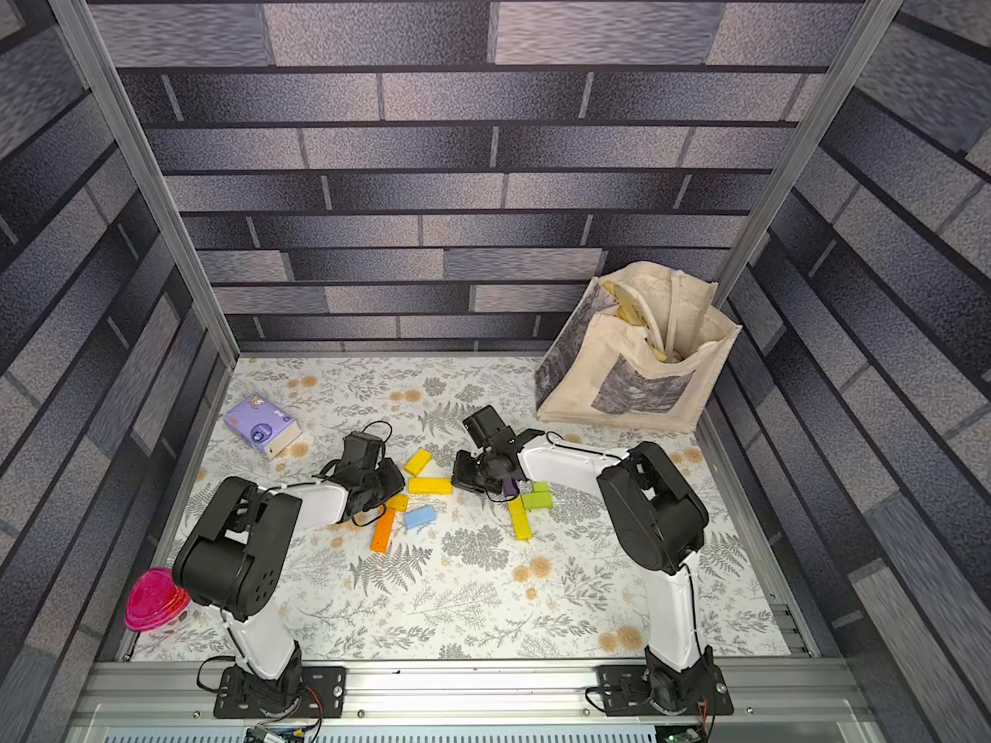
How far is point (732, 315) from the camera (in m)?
1.076
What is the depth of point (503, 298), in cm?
114.6
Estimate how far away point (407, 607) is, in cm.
84.4
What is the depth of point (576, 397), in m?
1.042
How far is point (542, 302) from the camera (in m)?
1.162
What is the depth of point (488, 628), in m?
0.819
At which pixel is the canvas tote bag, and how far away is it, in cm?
(634, 345), 88.9 cm
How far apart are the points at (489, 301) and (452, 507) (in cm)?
50.7
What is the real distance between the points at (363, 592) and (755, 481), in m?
0.839
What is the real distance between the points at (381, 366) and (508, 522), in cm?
51.4
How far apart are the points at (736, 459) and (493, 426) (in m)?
0.636
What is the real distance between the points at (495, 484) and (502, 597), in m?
0.202
